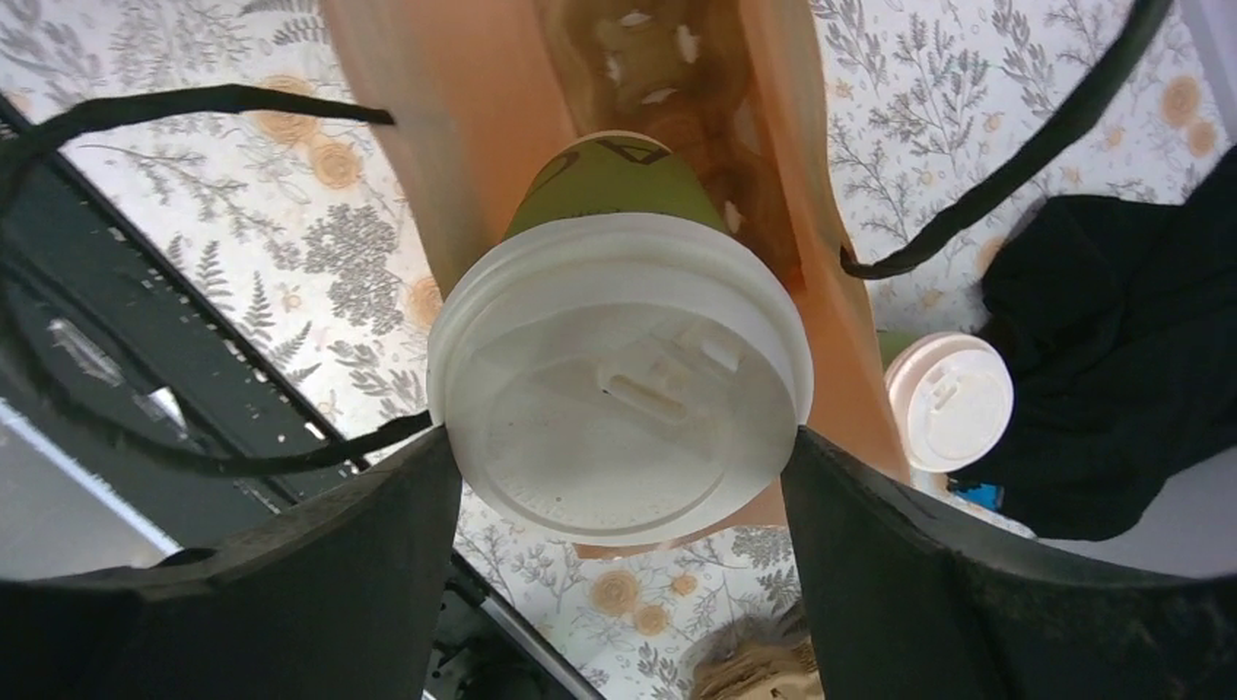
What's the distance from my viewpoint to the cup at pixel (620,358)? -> About 12.6cm
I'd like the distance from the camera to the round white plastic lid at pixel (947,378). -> About 37.9cm
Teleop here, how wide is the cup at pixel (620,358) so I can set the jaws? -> About 8.0cm
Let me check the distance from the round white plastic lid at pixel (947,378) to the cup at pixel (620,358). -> About 32.0cm
